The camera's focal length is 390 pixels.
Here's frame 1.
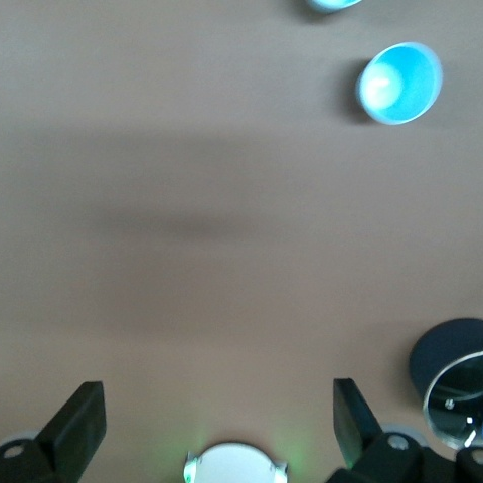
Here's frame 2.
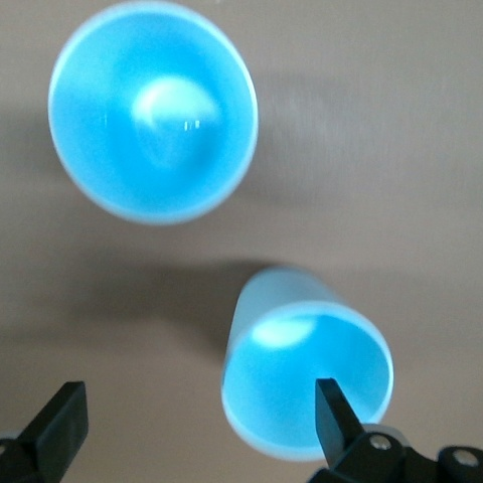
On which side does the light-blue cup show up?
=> left
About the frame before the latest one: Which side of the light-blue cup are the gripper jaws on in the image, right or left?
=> left
